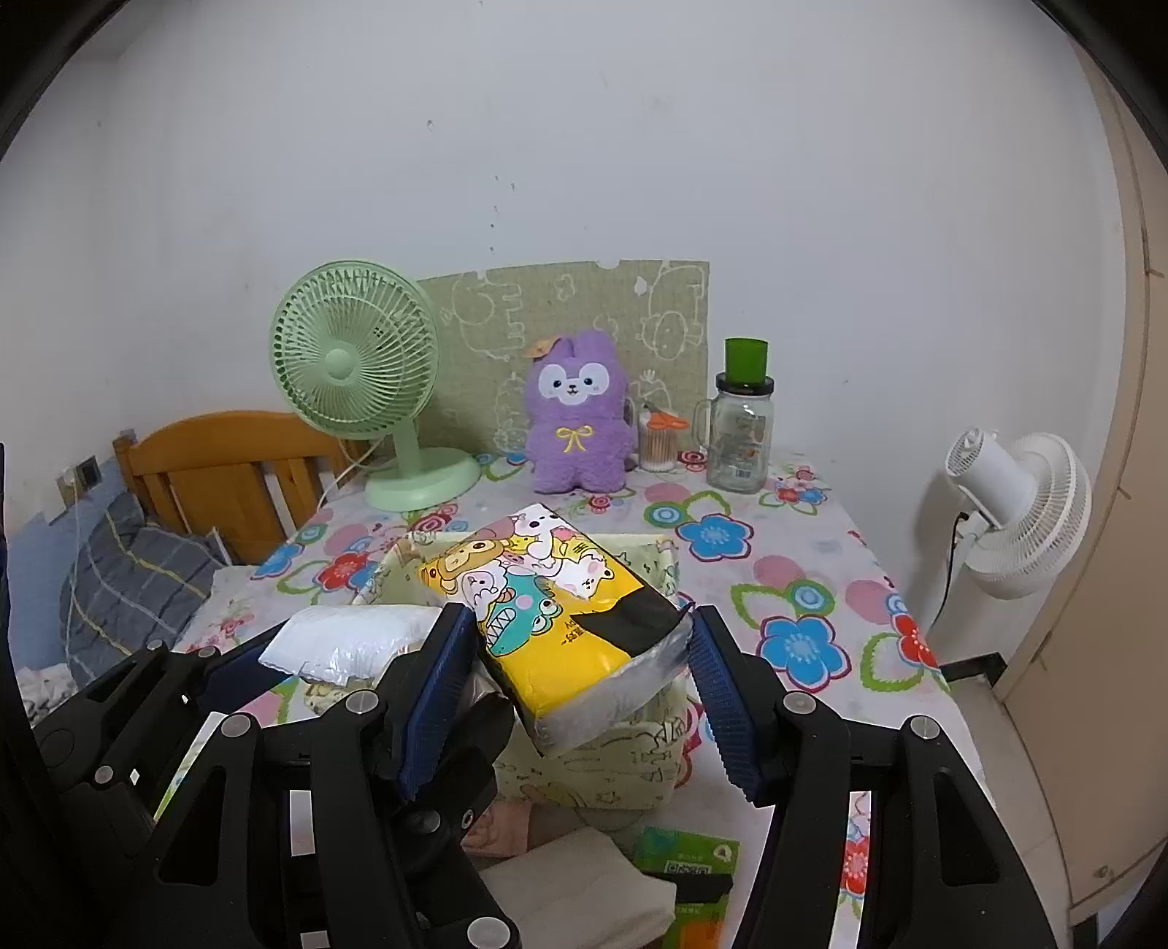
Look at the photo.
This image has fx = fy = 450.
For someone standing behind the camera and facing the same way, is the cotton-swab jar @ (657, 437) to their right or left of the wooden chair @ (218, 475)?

Right

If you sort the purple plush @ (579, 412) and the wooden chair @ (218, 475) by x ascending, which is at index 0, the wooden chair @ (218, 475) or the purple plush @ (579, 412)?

The wooden chair

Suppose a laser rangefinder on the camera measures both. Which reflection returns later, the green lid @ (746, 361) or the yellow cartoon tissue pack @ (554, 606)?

The green lid

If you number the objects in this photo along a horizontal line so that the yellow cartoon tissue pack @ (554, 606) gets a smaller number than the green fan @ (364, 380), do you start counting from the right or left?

Right

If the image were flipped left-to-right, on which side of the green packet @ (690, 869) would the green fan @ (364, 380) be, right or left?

Right

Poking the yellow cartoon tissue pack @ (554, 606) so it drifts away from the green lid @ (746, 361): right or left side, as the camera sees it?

Right

